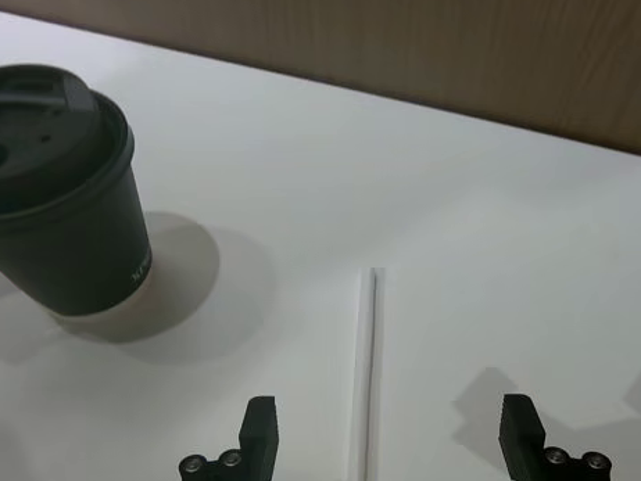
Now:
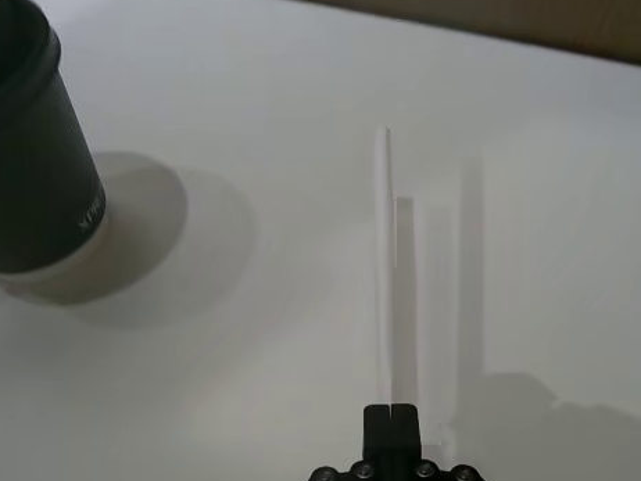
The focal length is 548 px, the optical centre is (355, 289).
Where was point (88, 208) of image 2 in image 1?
[140, 263]
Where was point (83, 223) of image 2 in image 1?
[135, 275]
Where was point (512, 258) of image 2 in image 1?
[495, 314]
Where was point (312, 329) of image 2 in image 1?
[324, 370]
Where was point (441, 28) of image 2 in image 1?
[441, 109]
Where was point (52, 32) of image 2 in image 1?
[129, 129]
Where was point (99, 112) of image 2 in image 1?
[144, 176]
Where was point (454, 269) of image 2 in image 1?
[445, 322]
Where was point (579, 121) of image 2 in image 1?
[556, 196]
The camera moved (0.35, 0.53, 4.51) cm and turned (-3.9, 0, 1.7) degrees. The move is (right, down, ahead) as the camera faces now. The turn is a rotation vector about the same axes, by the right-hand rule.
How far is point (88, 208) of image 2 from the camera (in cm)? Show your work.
Match in image 1: (140, 263)
Lens distortion: small
With the camera's turn undone = (140, 263) rotated by (3.9, 0, -1.7) degrees = (138, 232)
Parallax in x = 138 − 88 = 50 px
Pixels from centre = 138 − 355 = -217 px
Depth = (focal length × move right − pixels from centre × move ahead) / parallax = (548 × 0.35 − (-217) × 4.51) / 50 = (191.8 − (-978.67)) / 50 = 1170.47 / 50 = 23.4 cm
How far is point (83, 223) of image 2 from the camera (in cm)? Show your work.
Match in image 1: (135, 275)
Lens distortion: small
With the camera's turn undone = (135, 275) rotated by (3.9, 0, -1.7) degrees = (133, 244)
Parallax in x = 133 − 83 = 50 px
Pixels from centre = 133 − 355 = -222 px
Depth = (focal length × move right − pixels from centre × move ahead) / parallax = (548 × 0.35 − (-222) × 4.51) / 50 = (191.8 − (-1001.22)) / 50 = 1193.02 / 50 = 23.9 cm
